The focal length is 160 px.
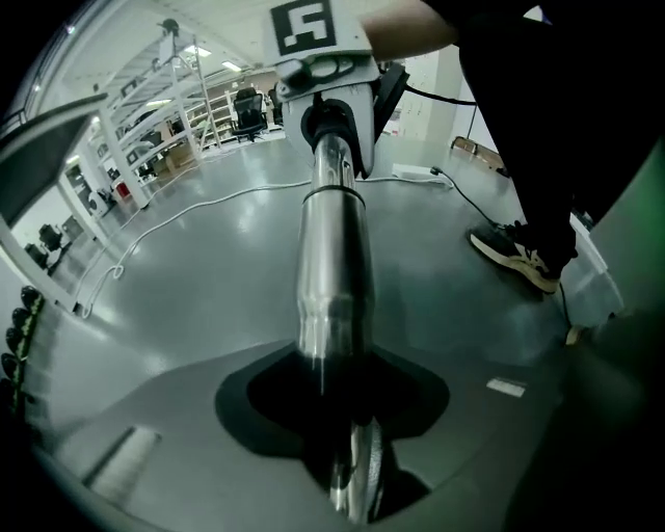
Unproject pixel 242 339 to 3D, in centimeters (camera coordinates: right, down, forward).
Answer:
(-13.2, 11.5, 20.2)

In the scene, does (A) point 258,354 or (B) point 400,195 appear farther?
(B) point 400,195

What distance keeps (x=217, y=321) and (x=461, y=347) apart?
39.6 centimetres

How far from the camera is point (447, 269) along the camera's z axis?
0.278 meters

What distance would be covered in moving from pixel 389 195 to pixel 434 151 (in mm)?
1169

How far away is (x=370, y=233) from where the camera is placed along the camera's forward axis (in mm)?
346

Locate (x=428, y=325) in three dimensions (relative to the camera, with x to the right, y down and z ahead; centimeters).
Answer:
(15.3, 10.0, 21.4)

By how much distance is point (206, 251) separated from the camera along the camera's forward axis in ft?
1.045

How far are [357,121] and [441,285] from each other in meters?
0.289

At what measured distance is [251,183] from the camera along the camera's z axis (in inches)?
21.89

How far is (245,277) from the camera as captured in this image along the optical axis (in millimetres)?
271

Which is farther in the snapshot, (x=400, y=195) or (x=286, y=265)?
(x=400, y=195)

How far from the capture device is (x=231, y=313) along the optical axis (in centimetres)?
22.7

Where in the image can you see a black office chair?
(247, 109)

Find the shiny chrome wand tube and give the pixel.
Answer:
(330, 261)

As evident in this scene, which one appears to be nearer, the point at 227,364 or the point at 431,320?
the point at 227,364

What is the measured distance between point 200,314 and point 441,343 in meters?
0.402

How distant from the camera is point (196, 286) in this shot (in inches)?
10.19

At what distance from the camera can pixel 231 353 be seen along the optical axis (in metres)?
0.186
